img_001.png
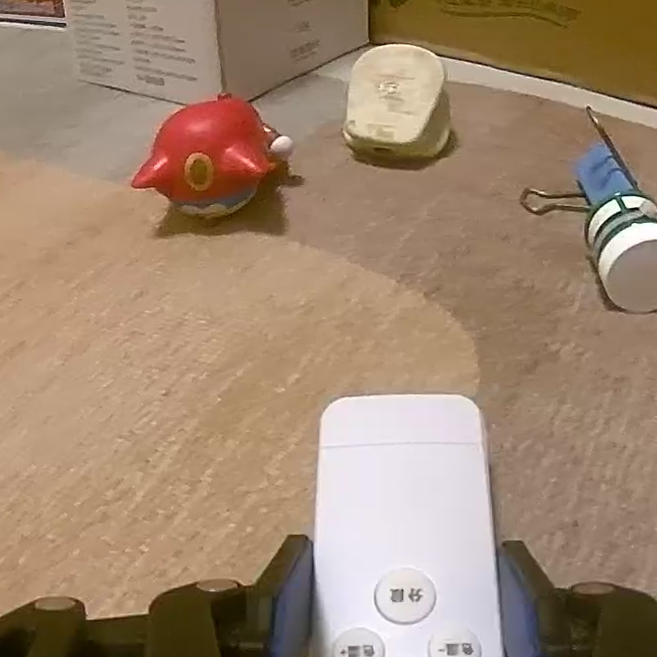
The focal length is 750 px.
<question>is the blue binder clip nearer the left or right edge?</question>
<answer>Right</answer>
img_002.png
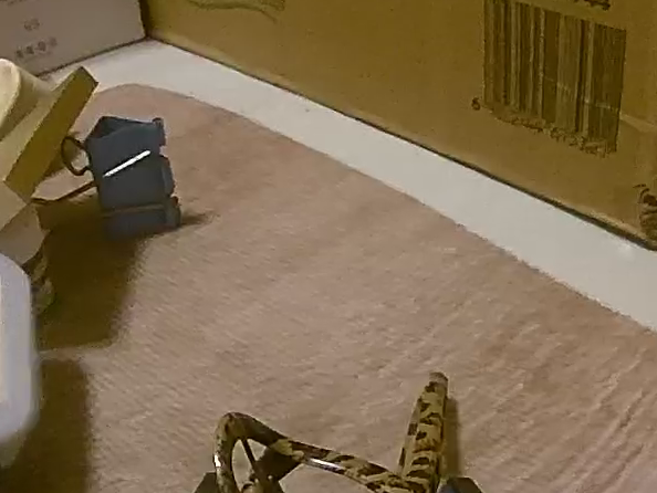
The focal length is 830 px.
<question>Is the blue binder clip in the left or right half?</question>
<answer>Left</answer>
